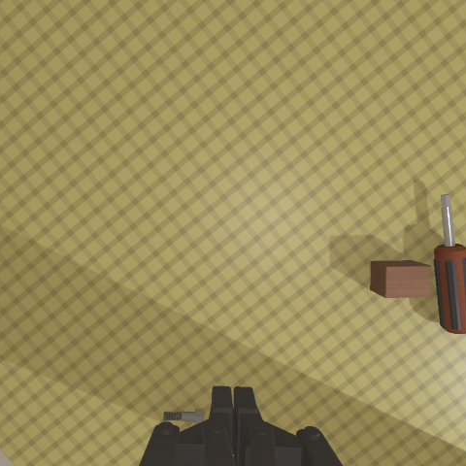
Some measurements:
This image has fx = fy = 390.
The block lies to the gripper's right.
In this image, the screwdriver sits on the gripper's right.
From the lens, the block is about 30.1 cm away.
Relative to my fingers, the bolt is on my left.
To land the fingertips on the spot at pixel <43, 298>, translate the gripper 15.0 cm to the left, 0.1 cm up and 18.0 cm forward.
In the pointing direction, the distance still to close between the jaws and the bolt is 17.4 cm.
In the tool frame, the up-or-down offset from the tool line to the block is 2.3 cm up.
